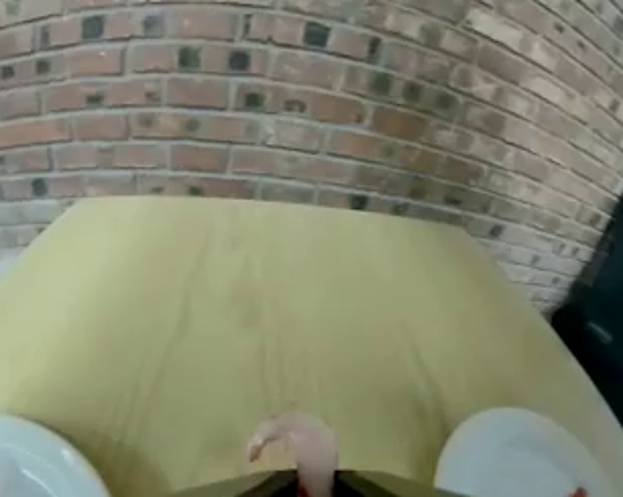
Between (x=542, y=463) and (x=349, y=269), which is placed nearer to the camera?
(x=542, y=463)

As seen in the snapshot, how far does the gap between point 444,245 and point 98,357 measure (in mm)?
429

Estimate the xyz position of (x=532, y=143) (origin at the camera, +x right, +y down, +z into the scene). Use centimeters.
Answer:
(49.7, -26.1, 62.4)

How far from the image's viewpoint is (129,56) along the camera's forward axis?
0.468 metres

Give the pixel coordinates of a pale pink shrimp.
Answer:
[298,451]

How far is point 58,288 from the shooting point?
0.778 feet

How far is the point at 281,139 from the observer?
0.587 metres

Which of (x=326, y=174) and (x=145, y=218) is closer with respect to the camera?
(x=145, y=218)

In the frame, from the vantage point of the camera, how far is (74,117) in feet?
1.637

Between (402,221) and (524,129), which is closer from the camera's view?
(402,221)

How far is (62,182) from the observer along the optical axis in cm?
55.5

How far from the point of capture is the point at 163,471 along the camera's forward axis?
0.416 ft

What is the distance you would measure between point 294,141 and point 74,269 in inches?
17.40

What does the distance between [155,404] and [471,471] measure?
20.3 cm

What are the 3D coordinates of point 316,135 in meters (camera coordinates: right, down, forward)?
(0.009, -0.216, 0.589)

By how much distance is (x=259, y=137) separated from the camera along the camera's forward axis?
1.901 ft

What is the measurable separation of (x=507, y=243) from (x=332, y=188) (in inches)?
20.22

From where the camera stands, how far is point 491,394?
20.5 centimetres
